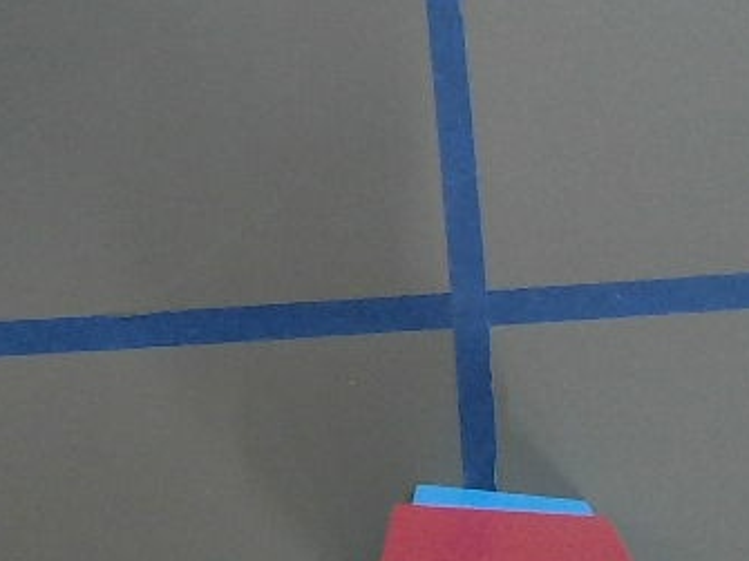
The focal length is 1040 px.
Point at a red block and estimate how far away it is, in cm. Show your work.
Location: (443, 555)
Edges: (383, 556), (629, 556)
Span in the image = 629 - 383 = 246 px
Real span: about 5.1 cm
Depth = focal length * real span / span in the image = 1040 * 5.1 / 246 = 21.6 cm
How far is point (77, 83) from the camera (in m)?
0.29
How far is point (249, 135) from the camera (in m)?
0.29
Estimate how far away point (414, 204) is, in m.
0.29
